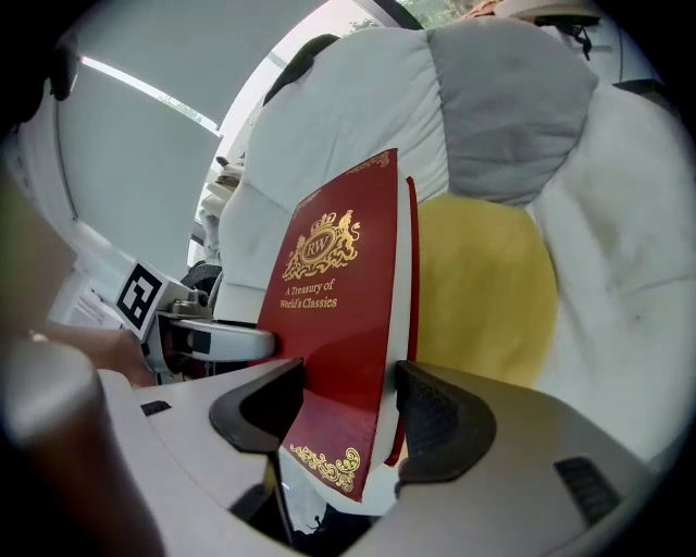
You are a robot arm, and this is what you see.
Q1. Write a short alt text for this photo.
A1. A gripper holds a red hardcover book with gold decoration in front of a padded cushion.

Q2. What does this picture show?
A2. A wide-angle view from a gripper shows its two jaws around a red and gold book, with a white, grey and yellow padded surface behind it.

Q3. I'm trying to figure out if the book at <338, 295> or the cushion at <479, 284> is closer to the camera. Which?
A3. the book

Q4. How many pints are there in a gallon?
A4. 8 pints

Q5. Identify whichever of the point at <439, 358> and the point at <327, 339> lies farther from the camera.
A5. the point at <439, 358>

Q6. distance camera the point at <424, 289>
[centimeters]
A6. 19.1 centimeters

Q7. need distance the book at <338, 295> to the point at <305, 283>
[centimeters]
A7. 3.3 centimeters

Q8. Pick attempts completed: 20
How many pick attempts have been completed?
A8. 20 attempts

